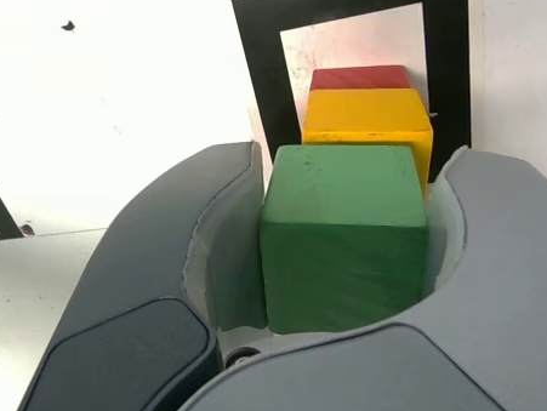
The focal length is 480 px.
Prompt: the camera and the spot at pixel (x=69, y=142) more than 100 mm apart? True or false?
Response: True

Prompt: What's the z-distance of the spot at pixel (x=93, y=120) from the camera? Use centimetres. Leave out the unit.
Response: 24.6

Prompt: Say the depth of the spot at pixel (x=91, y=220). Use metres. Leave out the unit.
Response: 0.282

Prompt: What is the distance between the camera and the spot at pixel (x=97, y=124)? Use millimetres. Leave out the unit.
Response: 246

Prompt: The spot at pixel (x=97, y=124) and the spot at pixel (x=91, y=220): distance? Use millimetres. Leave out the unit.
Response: 65

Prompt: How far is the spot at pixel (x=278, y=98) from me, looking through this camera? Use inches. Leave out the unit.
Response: 8.9

